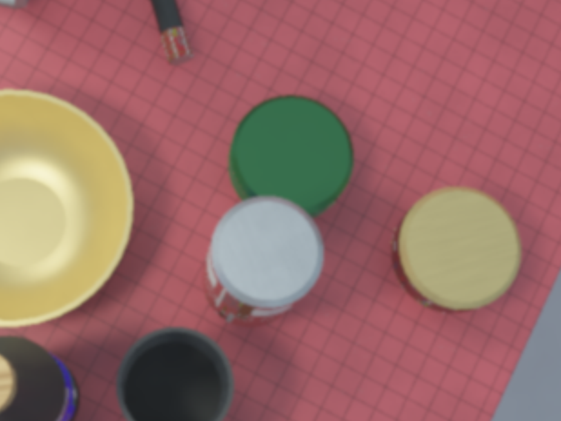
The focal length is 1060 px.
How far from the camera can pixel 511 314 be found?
0.75 metres

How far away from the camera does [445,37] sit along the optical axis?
2.583 ft

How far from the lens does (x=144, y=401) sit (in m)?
0.70

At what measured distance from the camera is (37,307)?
683 millimetres

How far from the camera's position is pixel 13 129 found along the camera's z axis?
71.3 centimetres

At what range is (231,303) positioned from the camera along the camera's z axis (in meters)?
0.64

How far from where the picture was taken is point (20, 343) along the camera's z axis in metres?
0.56

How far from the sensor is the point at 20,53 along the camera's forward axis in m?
0.75

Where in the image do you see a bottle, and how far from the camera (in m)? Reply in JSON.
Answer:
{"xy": [11, 392], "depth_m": 0.481}
